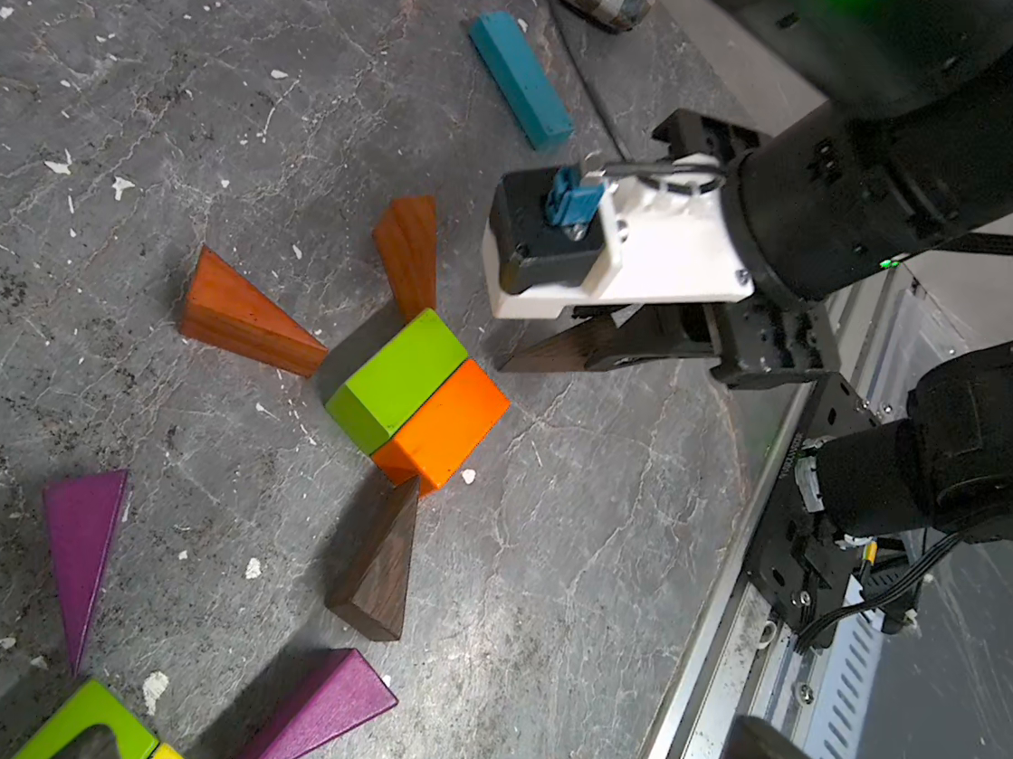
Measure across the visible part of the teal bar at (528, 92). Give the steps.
Real size ≈ 9.4 cm
Edge pixels: (483, 14), (558, 145)
Apparent size = √((558 − 483)² + (145 − 14)²) = 151 px
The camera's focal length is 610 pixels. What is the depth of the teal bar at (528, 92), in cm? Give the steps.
Distance = focal length × real size ÷ apparent size = 610 × 9.4 ÷ 151 = 38.0 cm
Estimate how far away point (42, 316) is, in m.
0.24
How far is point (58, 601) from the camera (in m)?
0.19
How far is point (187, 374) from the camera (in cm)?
25.7
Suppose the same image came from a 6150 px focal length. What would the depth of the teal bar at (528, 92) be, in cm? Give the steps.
Distance = focal length × real size ÷ apparent size = 6150 × 9.4 ÷ 151 = 382.8 cm
